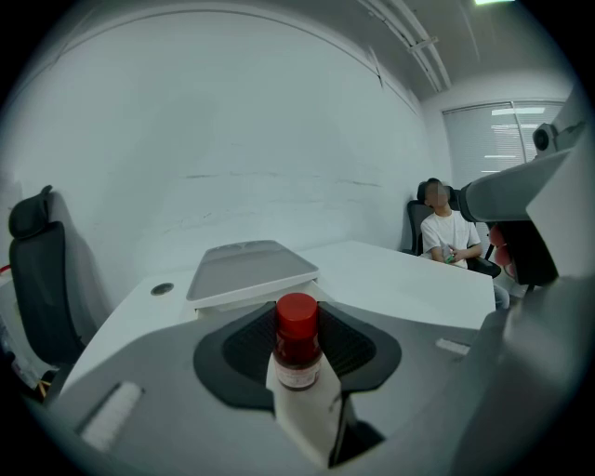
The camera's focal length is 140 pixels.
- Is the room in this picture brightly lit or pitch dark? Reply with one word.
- Bright
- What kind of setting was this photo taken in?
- It was taken in an office-like room with white walls, a white table and black chairs.
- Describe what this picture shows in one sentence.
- A robot gripper with black fingers holds a small red-capped container above a desk, while a person in a white T-shirt sits in the background.
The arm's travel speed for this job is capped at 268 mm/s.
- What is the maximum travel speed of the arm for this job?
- 268 mm/s
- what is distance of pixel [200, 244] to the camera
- 42.0 cm
